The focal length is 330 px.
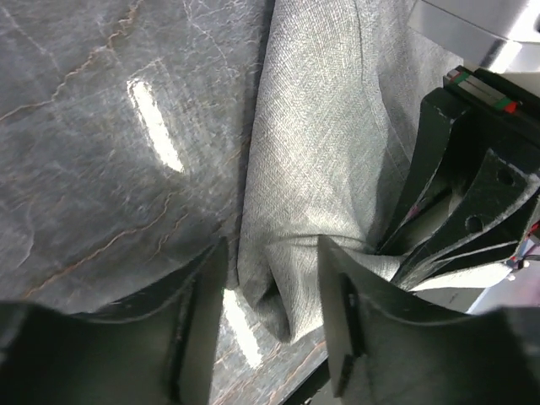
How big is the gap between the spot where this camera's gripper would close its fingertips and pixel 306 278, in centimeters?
3.2

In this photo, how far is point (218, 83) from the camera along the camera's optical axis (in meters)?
0.130

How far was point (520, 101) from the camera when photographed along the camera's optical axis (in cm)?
13.8

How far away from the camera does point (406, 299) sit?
80 millimetres

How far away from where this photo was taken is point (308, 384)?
0.236m

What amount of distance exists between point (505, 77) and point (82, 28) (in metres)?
0.167

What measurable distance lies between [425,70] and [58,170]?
0.695ft

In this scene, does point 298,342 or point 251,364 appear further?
point 298,342

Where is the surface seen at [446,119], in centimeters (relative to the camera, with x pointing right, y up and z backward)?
(7.8, 3.8, -14.9)

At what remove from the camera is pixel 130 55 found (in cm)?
10.8

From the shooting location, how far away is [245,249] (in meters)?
0.158

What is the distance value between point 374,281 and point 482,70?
12.0 cm

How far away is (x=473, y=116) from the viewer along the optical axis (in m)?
0.149

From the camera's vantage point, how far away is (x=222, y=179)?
144mm

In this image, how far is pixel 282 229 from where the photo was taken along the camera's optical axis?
0.163 meters

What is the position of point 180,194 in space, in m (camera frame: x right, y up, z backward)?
(-0.038, 0.004, -0.134)

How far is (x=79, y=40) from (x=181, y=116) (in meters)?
0.039

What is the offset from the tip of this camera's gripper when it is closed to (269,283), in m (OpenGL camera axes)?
(-0.001, -0.022, -0.018)

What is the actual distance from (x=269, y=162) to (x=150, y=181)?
0.169 feet

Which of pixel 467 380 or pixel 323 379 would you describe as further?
pixel 323 379

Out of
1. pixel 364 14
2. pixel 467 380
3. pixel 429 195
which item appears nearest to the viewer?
pixel 467 380

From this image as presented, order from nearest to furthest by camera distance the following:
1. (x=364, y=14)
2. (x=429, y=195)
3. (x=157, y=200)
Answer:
(x=157, y=200) → (x=364, y=14) → (x=429, y=195)

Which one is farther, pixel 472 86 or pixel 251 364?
pixel 251 364

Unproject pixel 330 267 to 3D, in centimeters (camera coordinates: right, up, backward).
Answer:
(1.9, -2.2, -11.4)

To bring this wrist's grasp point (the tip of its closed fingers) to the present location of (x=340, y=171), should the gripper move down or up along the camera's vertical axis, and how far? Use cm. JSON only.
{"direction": "up", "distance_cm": 3.6}

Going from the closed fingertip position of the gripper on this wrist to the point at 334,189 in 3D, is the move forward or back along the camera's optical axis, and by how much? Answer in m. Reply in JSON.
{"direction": "forward", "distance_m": 0.030}

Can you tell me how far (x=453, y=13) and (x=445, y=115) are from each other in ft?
0.177
